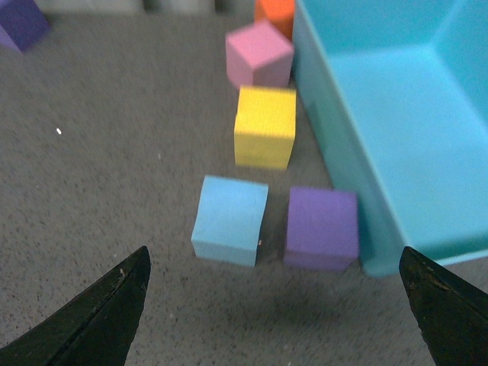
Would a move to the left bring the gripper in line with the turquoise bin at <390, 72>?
No.
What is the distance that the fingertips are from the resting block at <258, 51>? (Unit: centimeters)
29.2 centimeters.
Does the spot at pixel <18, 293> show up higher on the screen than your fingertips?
No.
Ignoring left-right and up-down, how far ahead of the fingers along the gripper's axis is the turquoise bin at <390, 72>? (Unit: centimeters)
35.6 centimeters.
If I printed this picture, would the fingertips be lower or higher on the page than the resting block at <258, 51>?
Lower.
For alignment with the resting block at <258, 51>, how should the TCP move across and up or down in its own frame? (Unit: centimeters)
Right by 0.6 centimeters, up by 3.1 centimeters.
